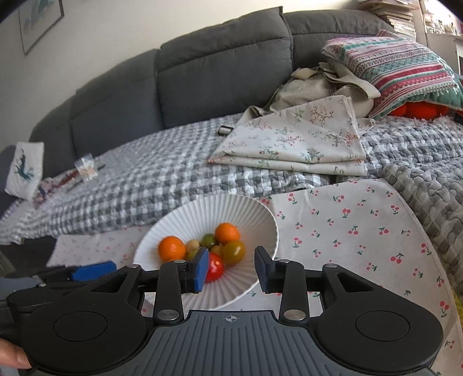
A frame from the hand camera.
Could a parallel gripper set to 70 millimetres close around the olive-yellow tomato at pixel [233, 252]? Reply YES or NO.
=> YES
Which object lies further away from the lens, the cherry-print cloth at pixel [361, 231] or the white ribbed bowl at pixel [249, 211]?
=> The white ribbed bowl, it's more distant.
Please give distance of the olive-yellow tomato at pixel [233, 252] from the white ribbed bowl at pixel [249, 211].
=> About 79 millimetres.
